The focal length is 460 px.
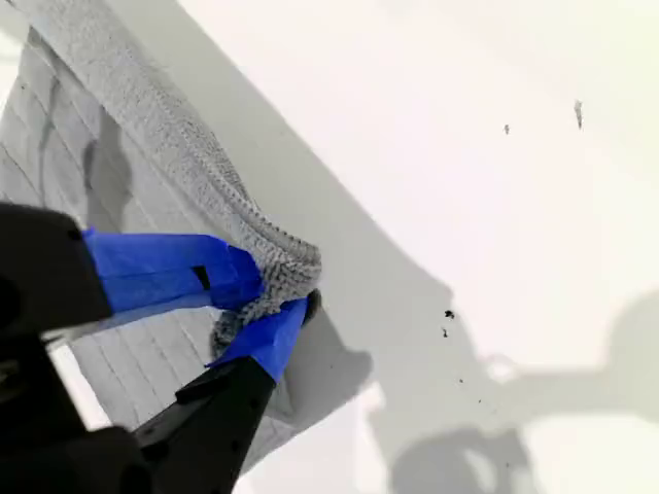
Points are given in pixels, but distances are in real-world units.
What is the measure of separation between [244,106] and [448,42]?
0.09m

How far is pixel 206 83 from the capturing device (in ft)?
0.71

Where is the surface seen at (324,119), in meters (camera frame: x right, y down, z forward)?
(-0.003, -0.052, 0.190)

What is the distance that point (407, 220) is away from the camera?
0.18 metres

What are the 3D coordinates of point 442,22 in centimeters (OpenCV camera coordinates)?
(3.8, -7.8, 16.3)

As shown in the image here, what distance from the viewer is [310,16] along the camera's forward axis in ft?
0.62

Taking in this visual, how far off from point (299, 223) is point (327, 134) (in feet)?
0.13

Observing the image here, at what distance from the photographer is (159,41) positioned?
8.97 inches

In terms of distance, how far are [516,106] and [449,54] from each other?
0.099 feet

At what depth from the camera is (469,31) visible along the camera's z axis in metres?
0.16

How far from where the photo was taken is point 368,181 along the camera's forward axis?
0.18 metres

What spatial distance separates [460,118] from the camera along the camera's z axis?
16.4cm

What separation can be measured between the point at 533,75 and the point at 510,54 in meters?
0.01

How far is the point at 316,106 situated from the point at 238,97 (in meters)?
0.04

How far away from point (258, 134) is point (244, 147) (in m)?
0.01

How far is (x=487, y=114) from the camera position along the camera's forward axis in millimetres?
160

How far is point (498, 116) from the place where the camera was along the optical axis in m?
0.16

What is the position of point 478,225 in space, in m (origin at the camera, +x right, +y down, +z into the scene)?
(0.052, -0.007, 0.166)
